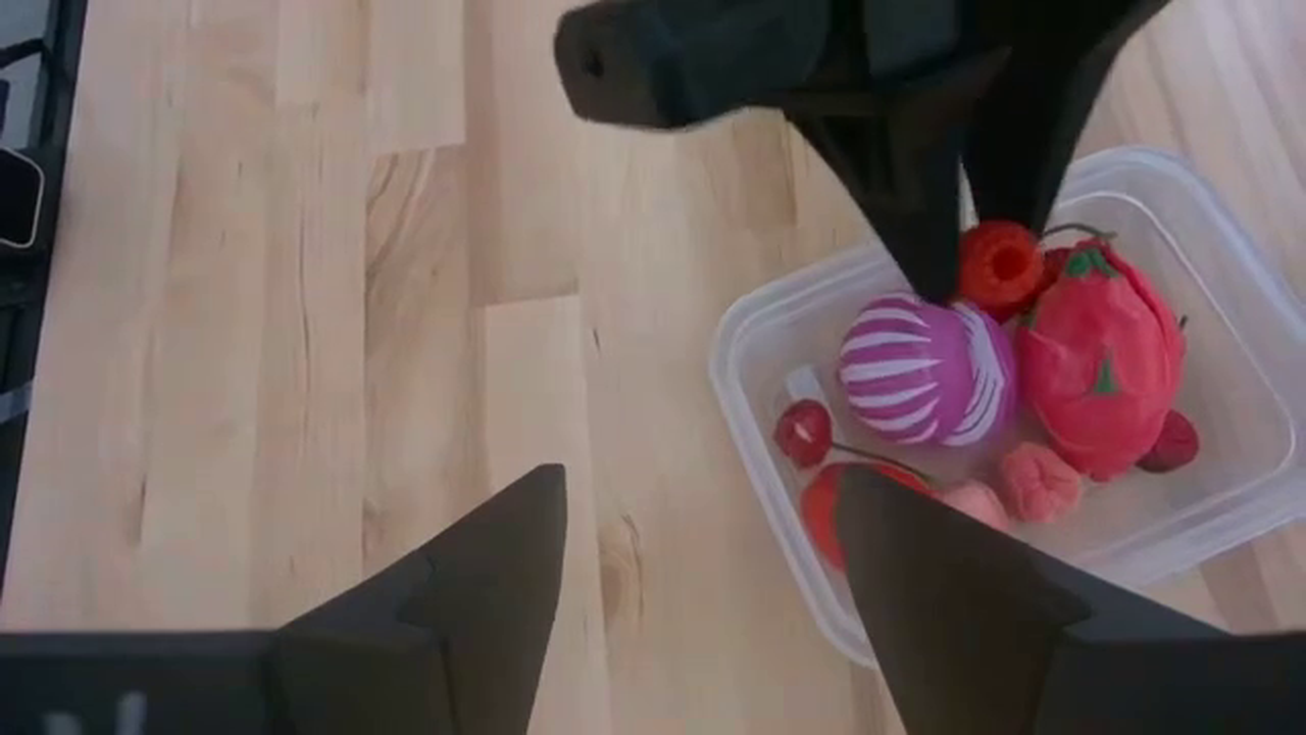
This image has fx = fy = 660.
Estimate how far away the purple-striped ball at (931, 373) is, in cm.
21.0
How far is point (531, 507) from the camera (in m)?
0.086
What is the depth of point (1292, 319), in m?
0.249
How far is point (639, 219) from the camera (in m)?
0.280
